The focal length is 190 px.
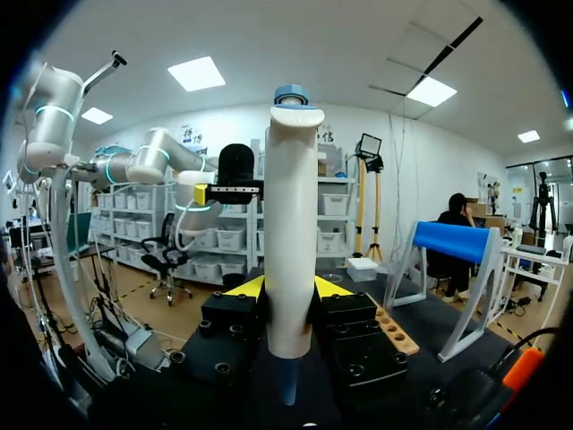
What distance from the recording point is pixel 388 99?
216.8cm

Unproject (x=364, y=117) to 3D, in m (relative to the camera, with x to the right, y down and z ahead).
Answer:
(1.159, -1.417, 2.538)

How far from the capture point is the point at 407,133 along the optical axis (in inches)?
100.07

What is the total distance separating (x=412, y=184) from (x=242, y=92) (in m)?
2.922

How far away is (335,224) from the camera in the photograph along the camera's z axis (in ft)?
8.024

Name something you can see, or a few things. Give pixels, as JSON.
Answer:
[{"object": "pipette", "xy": [288, 260]}]

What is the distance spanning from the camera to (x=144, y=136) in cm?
258.1

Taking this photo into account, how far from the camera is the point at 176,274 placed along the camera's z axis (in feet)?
6.812

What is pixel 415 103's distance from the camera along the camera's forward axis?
6.722 feet

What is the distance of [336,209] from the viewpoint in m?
2.043

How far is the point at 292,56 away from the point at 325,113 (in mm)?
1130

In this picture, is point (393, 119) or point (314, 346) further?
point (393, 119)

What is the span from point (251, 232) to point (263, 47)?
6.622 ft

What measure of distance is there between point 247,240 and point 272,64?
2.046 m

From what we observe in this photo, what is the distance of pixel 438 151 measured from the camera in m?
2.526

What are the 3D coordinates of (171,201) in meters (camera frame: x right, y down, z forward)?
(-1.503, -0.099, 2.053)

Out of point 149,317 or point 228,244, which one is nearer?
point 149,317

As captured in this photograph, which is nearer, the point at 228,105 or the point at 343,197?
the point at 343,197
